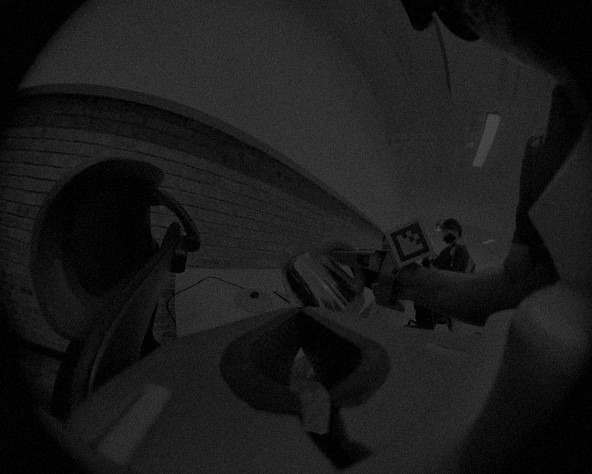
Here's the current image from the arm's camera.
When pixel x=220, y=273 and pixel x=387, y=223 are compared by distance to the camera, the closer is pixel x=220, y=273.
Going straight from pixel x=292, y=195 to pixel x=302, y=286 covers 30.8 inches.
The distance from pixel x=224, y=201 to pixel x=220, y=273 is 14.8 inches.
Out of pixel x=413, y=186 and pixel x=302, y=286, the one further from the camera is pixel x=413, y=186.
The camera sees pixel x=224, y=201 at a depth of 25.9 inches.
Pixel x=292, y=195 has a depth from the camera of 37.5 inches.
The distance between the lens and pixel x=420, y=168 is 95.8 inches.
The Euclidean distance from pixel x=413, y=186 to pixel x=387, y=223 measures 62.4 inches.
